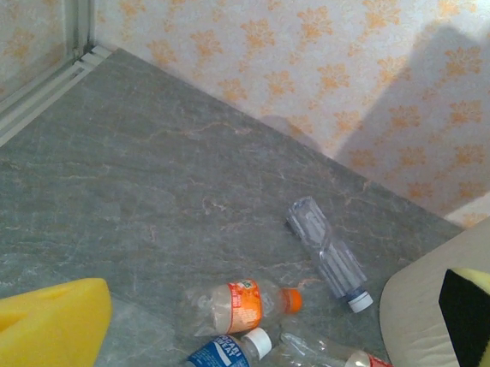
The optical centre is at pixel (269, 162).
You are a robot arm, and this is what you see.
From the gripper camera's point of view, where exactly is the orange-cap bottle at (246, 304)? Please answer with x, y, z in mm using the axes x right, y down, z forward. (-27, 166, 391)
